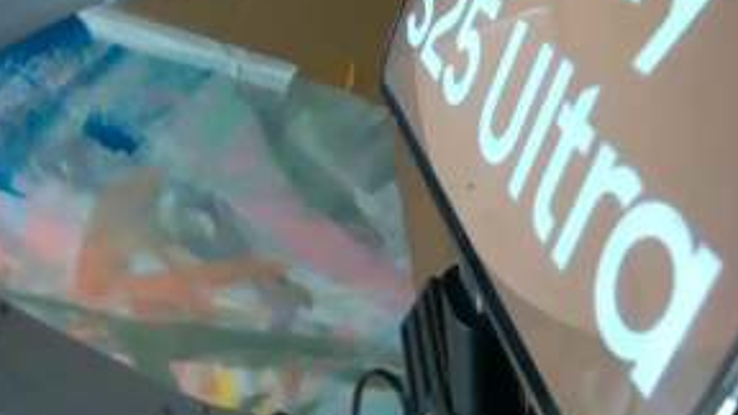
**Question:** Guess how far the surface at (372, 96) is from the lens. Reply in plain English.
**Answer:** Along the camera's viewing axis, the surface at (372, 96) is 0.966 m out.

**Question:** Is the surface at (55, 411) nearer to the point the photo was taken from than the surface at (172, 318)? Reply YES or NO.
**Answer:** YES

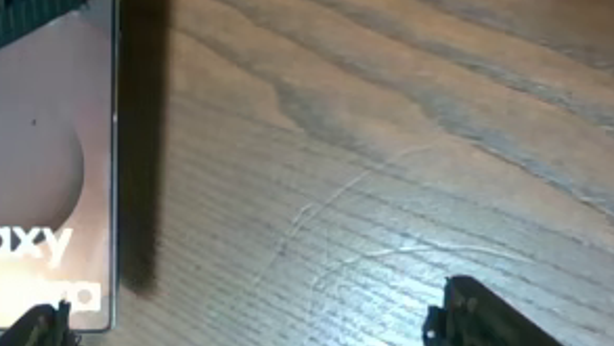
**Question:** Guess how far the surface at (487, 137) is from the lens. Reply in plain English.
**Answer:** Along the camera's viewing axis, the surface at (487, 137) is 0.179 m out.

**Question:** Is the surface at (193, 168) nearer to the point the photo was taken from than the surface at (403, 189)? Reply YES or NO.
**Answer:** NO

